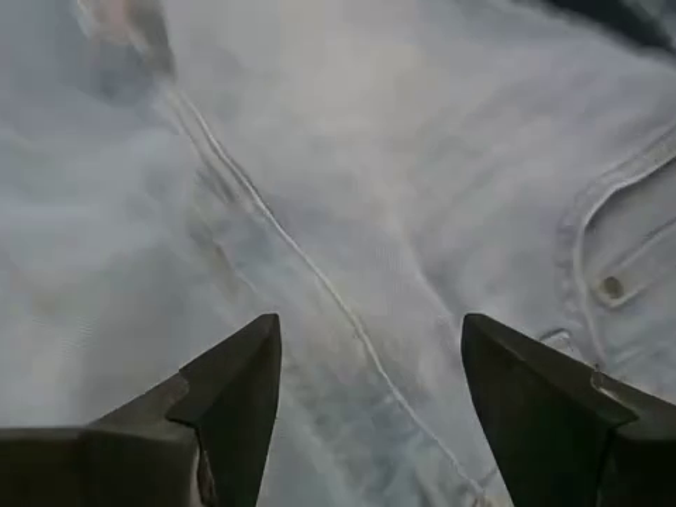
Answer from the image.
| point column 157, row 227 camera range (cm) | 19.9 |
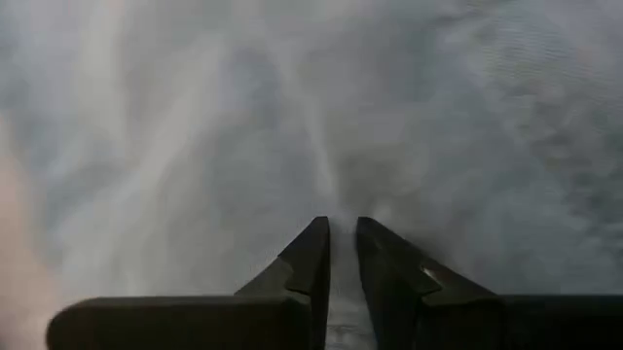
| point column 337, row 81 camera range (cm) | 11.6 |
